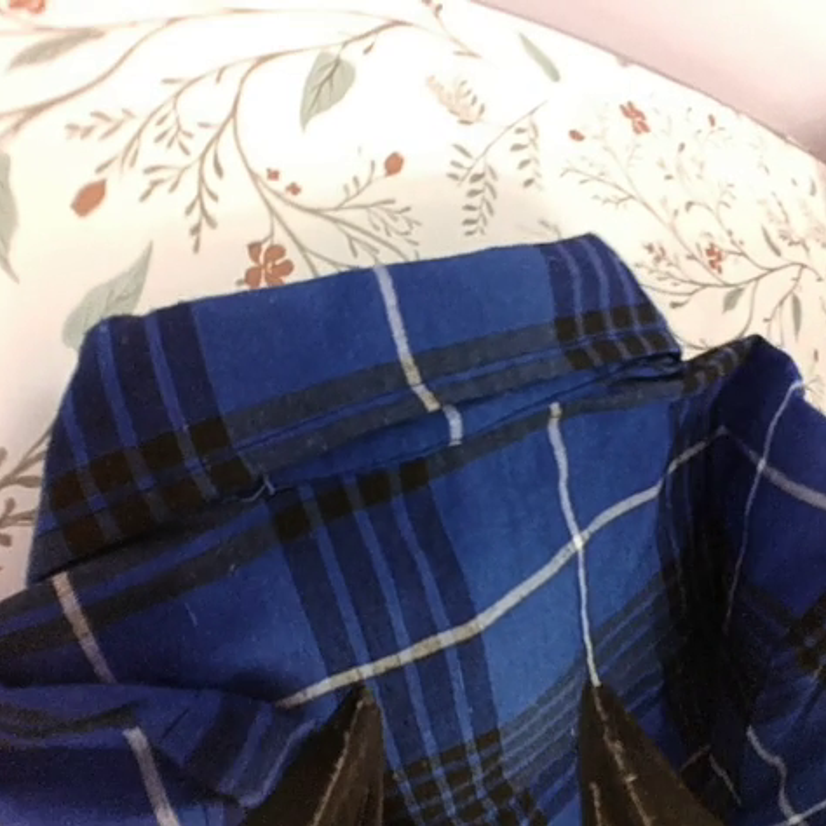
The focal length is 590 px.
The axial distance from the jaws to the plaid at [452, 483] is 5.3 centimeters.
